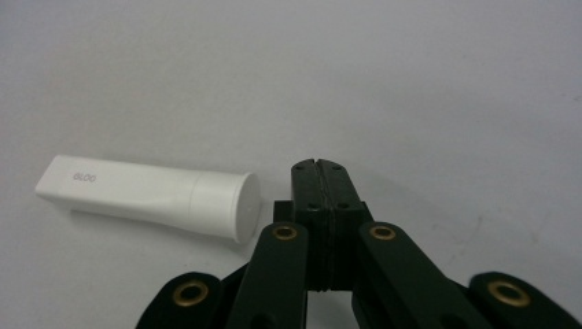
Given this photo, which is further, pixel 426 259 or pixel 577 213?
pixel 577 213

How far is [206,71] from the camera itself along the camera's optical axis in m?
0.169

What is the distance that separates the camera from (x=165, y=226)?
0.125 m

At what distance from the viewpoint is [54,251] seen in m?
0.126

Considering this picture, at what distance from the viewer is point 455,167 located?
4.88 inches

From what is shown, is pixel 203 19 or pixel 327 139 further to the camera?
pixel 203 19

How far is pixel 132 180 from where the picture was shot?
115 mm

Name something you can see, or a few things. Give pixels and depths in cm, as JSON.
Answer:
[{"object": "white tube", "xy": [154, 196], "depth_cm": 11.1}]

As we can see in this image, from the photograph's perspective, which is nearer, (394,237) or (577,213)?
(394,237)

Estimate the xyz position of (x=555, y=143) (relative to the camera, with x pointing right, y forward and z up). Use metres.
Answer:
(0.111, 0.124, 0.009)

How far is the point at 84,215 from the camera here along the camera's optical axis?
0.434 ft

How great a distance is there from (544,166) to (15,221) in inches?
9.03

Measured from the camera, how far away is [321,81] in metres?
0.155

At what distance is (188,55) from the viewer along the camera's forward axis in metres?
0.177

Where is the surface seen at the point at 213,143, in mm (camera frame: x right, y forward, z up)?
(-37, 144, 10)

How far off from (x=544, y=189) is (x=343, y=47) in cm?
11.4

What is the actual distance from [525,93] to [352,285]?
0.129 metres

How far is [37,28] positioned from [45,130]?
103 mm
